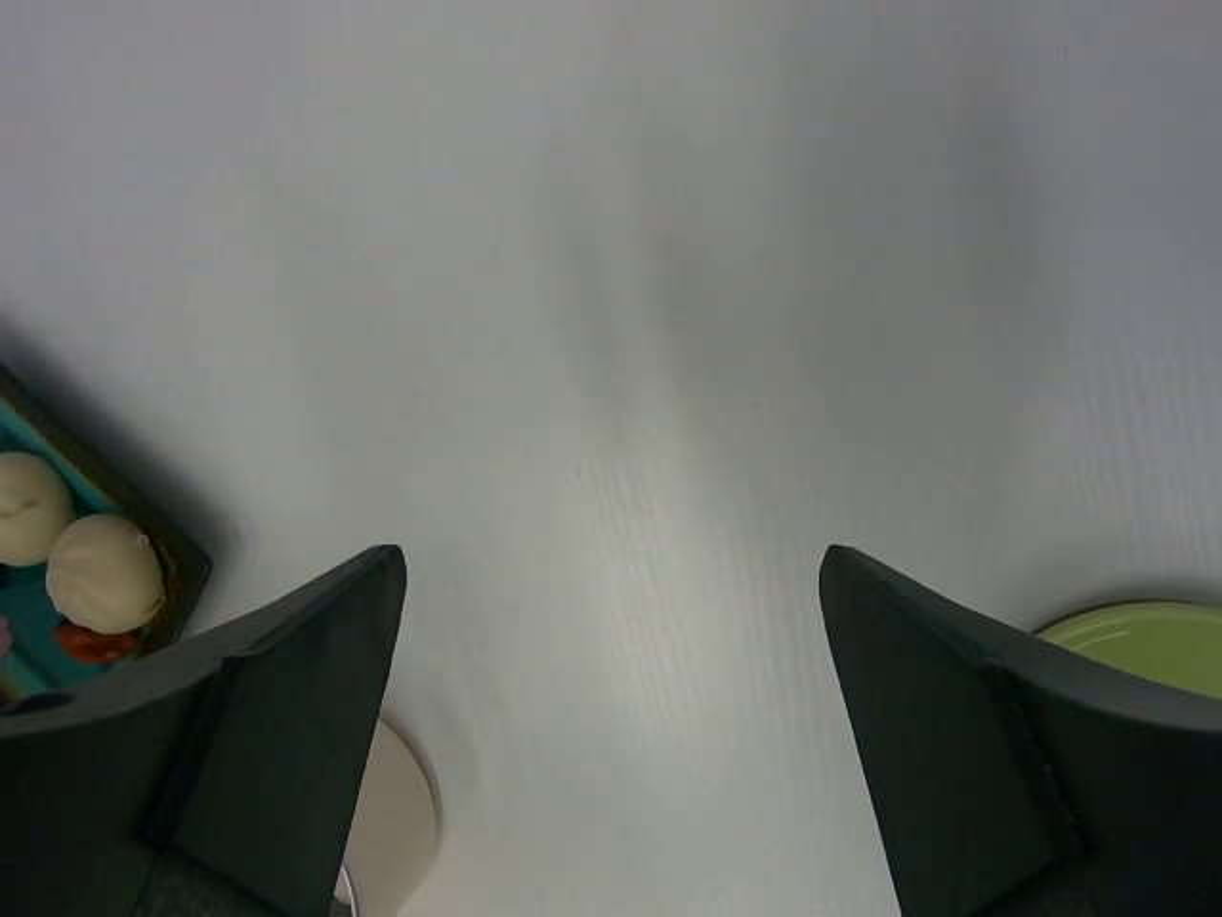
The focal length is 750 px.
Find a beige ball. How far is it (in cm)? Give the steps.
Location: (104, 572)
Endpoints: (76, 522), (129, 629)
Span in pixels = √((129 − 76)² + (629 − 522)²) = 119 px
Real span ≈ 5.6 cm
Distance from the camera = focal length × real span / span in pixels = 750 × 5.6 / 119 = 35.3 cm
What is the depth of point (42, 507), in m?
0.371
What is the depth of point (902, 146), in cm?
23.4
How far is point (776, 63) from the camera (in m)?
0.242
